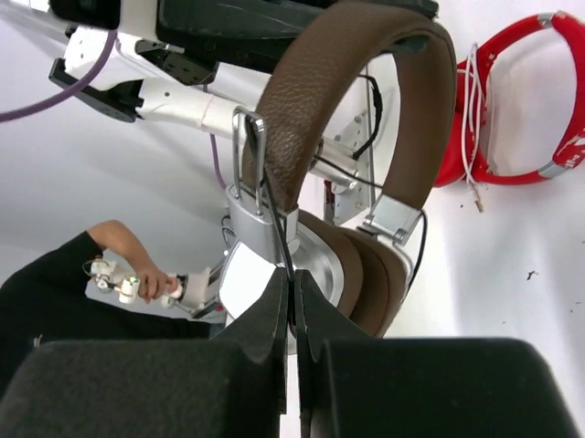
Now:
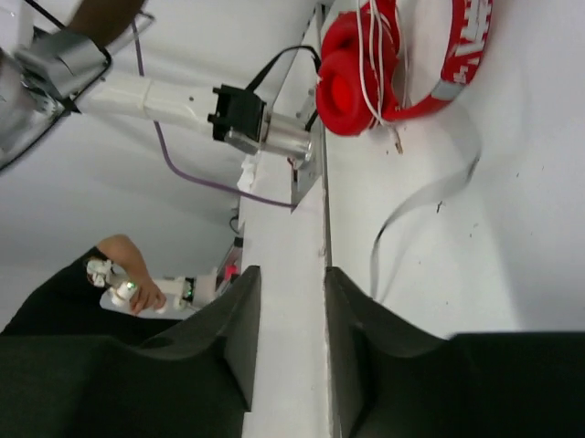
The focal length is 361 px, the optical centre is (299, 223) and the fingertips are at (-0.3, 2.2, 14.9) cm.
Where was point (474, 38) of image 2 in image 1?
out of view
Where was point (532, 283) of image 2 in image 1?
out of view
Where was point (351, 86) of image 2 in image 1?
[450, 142]
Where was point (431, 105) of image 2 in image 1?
[530, 179]
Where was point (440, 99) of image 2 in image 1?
[543, 176]
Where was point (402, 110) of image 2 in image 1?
[493, 175]
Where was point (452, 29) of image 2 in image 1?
[572, 121]
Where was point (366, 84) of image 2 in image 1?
[465, 145]
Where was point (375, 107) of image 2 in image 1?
[468, 167]
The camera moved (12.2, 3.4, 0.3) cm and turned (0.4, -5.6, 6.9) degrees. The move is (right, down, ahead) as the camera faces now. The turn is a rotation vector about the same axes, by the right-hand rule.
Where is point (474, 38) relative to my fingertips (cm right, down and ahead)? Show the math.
Same point in image 1: out of view, so can't triangulate
Depth by eye ≈ 25.6 cm
Right of the camera ≈ 12.6 cm
Down from the camera ≈ -13.3 cm
From the fingertips = (right, down, depth) − fingertips = (12.6, -13.3, 25.6) − (-0.3, 2.2, 14.9) = (12.9, -15.5, 10.7) cm
Between the fingers? no
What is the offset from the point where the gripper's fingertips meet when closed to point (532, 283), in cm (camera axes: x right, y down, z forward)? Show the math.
Same point in image 1: out of view, so can't triangulate
Depth by eye ≈ 20.1 cm
Right of the camera ≈ 13.2 cm
Down from the camera ≈ 3.4 cm
From the fingertips = (right, down, depth) − fingertips = (13.2, 3.4, 20.1) − (-0.3, 2.2, 14.9) = (13.5, 1.2, 5.2) cm
Between the fingers? no
